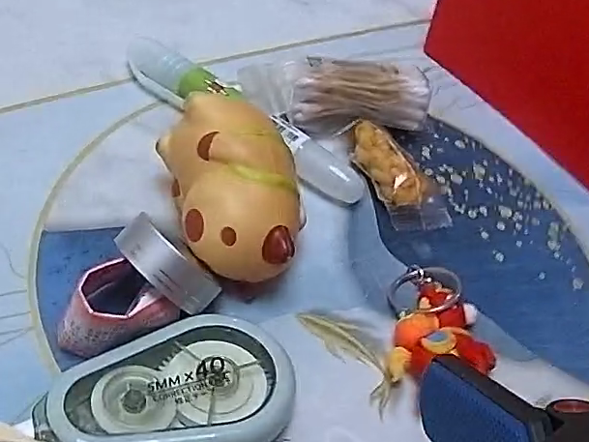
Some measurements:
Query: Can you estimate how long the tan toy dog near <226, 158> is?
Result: 0.078 m.
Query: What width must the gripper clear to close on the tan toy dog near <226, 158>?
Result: 0.046 m.
